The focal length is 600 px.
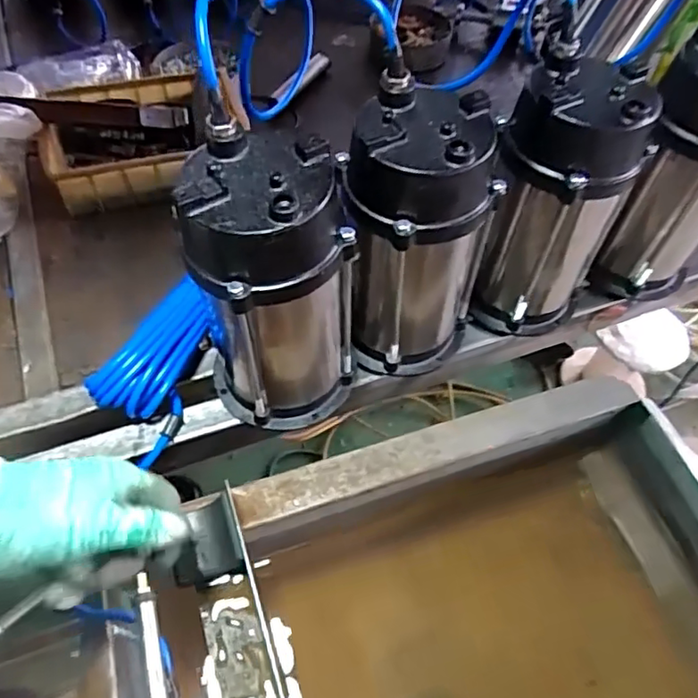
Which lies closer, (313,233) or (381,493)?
(313,233)

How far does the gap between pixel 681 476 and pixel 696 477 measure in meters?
0.014

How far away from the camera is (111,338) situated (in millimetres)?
632

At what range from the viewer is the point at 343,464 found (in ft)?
1.861

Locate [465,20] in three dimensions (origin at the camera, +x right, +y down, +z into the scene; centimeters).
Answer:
(19.3, -54.3, 99.4)

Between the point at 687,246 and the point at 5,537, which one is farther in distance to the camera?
the point at 687,246

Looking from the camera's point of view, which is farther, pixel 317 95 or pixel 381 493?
pixel 317 95

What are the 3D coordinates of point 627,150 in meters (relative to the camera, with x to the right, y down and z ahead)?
(0.226, -0.161, 0.487)

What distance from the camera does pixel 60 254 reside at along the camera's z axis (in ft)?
2.298

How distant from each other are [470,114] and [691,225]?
289 millimetres

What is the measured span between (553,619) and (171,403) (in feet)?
1.614

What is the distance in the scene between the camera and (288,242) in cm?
39.9

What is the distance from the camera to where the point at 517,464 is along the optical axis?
64.2 centimetres

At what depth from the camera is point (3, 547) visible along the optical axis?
0.350m

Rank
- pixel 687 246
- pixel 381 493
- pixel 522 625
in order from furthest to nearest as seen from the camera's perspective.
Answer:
pixel 522 625 > pixel 687 246 > pixel 381 493

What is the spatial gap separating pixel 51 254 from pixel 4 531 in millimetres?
439

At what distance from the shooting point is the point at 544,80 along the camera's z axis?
1.661 ft

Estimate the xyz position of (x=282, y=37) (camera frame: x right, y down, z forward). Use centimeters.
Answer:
(-11.3, -53.2, 102.4)

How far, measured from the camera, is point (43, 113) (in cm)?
72.2

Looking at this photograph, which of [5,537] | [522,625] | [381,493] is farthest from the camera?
[522,625]

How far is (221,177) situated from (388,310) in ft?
0.704

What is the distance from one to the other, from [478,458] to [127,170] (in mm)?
507

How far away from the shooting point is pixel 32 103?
70.4 cm
